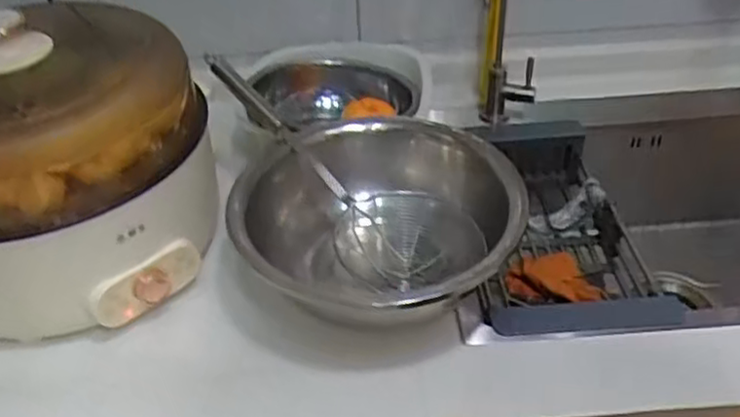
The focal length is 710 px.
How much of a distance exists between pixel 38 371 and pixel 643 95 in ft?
2.742

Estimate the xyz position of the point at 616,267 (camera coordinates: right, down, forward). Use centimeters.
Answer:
(30.2, 7.2, 86.5)

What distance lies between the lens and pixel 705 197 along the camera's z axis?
110.9 centimetres

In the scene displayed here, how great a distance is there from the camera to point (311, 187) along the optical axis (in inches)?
30.69

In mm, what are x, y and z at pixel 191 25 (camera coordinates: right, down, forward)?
(-348, -355, 1375)

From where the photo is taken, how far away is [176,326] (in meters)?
0.696

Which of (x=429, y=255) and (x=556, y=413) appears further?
(x=429, y=255)

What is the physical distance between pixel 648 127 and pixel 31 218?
768 mm

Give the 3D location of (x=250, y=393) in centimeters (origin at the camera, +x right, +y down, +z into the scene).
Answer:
(-10.6, 16.3, 62.6)

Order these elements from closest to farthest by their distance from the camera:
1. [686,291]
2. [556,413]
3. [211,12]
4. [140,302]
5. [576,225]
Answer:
[556,413] → [140,302] → [576,225] → [686,291] → [211,12]

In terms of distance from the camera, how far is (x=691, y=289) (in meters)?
1.000

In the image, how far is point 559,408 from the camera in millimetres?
628

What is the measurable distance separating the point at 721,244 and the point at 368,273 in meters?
0.642

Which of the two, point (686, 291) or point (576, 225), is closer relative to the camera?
point (576, 225)

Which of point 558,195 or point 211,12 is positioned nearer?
point 558,195

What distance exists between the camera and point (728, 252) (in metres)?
1.107

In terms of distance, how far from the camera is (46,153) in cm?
63.0

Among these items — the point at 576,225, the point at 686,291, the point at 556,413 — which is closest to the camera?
the point at 556,413

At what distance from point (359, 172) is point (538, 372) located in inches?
11.51

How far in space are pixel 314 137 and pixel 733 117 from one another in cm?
59.7

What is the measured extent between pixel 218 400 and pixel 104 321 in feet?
0.483

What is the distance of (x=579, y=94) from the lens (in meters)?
1.002

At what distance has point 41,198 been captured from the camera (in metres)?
0.643
